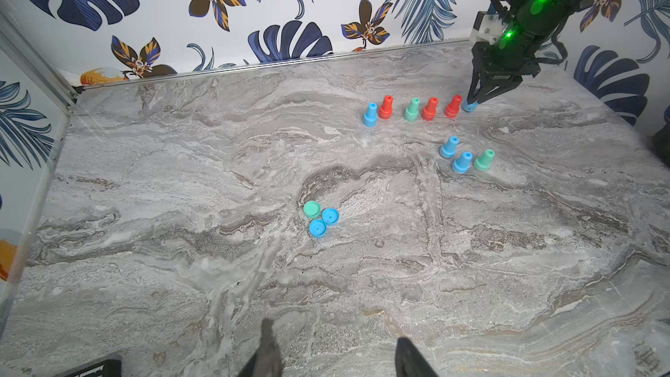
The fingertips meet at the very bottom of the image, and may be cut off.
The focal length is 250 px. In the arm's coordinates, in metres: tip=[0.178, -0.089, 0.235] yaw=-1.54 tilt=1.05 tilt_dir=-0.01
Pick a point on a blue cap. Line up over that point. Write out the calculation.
Blue cap: at (329, 216)
Going straight down, the gripper lands at: (323, 373)
Offset right in the image: about 0.002 m
Offset up in the image: about 0.194 m
Image right, in the arm's axes = (cos(yaw), sin(yaw)) = (cos(-1.54), sin(-1.54)) = (0.031, -1.000)
Image up, in the arm's axes = (-sin(yaw), cos(yaw)) = (1.000, 0.031)
Move = offset right * image right + offset up * image up = 0.002 * (0.031, -1.000) + 0.194 * (1.000, 0.031) = (0.194, 0.004) m
New position = tip + move = (0.178, -0.089) + (0.194, 0.004) = (0.372, -0.085) m
Distance to move = sqrt(0.194^2 + 0.004^2) = 0.194 m
Lined up before moving (within 0.02 m)? 0.194 >= 0.02, so no
